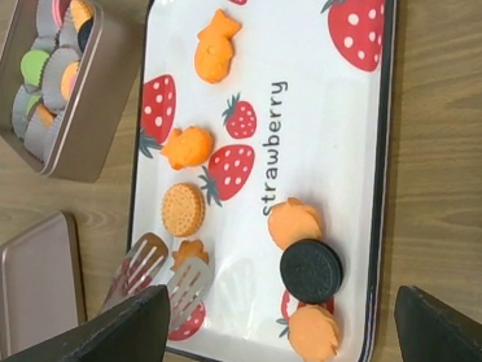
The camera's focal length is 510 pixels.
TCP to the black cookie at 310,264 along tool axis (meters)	0.115
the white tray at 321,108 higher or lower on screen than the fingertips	higher
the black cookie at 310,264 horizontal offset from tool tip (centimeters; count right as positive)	2.0
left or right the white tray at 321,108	right
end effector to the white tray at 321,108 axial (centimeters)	22.1
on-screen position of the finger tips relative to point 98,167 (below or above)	below
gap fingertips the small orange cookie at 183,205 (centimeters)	31.1
